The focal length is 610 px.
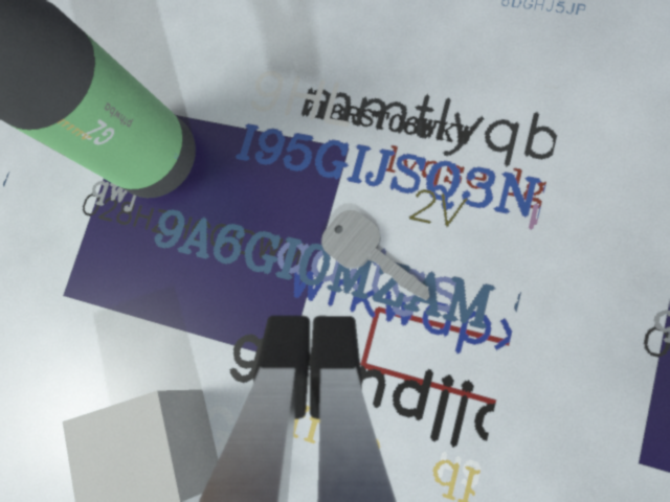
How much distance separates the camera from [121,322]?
11.54 inches

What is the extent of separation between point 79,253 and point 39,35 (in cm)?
13.3

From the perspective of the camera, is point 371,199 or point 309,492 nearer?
point 309,492

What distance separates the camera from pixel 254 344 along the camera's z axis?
10.91 inches

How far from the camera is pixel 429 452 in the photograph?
0.826 ft

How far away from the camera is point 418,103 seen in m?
0.285

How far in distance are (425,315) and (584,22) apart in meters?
0.151

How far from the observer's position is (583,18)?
277 mm

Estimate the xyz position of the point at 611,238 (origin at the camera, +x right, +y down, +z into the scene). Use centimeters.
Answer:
(11.5, -0.5, 25.4)

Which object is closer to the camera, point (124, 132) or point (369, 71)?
point (124, 132)

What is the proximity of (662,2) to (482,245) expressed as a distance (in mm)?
135

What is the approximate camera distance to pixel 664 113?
10.25 inches

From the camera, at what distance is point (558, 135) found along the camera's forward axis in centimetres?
26.8

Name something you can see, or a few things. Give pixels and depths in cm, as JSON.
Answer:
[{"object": "block", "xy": [142, 449], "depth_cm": 23.4}, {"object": "bottle", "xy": [87, 103], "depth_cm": 22.3}, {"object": "key", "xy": [364, 248], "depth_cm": 27.2}]

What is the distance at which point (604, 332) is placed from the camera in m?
0.247

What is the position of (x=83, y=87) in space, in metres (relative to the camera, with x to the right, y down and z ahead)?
(-0.090, -0.059, 0.218)

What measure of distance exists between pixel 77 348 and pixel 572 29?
0.903ft

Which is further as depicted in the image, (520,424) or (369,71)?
(369,71)
